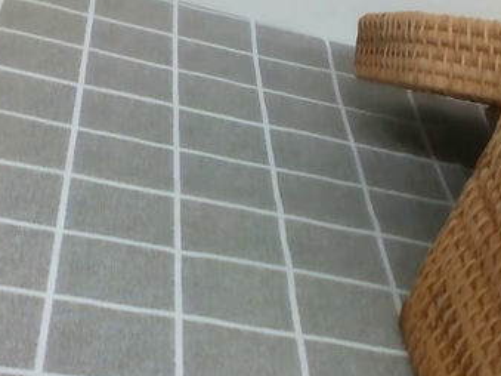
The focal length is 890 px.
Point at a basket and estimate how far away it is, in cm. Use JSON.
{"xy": [466, 58], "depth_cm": 50.0}
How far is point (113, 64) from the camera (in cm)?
56.8
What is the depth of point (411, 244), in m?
0.529
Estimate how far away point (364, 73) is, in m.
0.582
